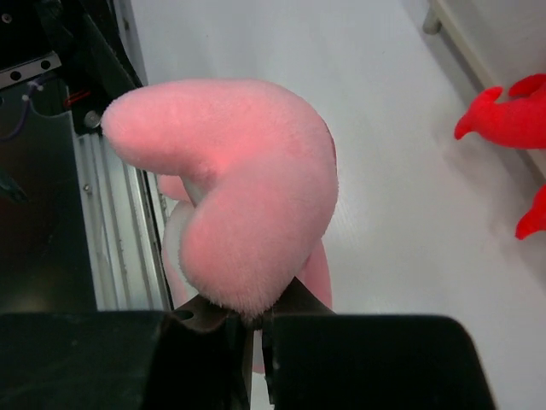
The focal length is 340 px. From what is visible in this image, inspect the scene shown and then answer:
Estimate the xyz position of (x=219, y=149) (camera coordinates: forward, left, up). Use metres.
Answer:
(0.111, 0.018, 0.019)

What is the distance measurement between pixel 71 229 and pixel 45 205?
0.059 m

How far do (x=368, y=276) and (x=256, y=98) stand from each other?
1.068ft

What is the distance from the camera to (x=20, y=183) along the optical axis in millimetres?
498

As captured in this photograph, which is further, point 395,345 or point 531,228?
point 531,228

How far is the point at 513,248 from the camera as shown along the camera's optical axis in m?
0.378

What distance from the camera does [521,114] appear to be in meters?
0.308

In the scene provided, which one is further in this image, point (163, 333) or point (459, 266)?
point (459, 266)

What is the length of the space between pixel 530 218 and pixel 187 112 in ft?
1.188

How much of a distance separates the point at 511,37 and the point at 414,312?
0.322m

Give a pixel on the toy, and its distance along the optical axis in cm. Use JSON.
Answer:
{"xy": [230, 188], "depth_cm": 9.5}

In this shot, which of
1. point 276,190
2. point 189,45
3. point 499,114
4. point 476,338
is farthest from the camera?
point 189,45

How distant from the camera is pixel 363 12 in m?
0.476

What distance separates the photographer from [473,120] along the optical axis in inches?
13.61

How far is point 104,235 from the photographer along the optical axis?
0.459 m

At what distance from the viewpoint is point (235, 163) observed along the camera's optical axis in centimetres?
10.7

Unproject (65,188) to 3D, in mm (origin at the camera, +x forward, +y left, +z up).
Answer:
(484, 304, 28)

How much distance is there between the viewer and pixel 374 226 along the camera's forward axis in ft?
1.336
